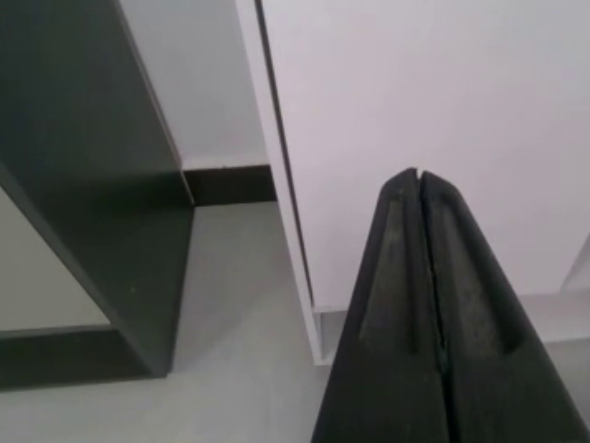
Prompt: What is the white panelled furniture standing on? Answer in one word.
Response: Floor

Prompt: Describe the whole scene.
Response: A white piece of furniture with a flat front stands to the right of a dark-framed piece, with a narrow gap between them. Pale flooring runs below, and a dark skirting board shows along the wall at the back of the gap. Black gripper fingers, held together, reach up from the bottom of the view.

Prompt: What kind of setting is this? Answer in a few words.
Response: Indoors, in a room

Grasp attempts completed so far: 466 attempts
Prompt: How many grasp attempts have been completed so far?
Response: 466 attempts

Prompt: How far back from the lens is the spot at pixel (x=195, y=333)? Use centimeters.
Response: roughly 64.5 cm

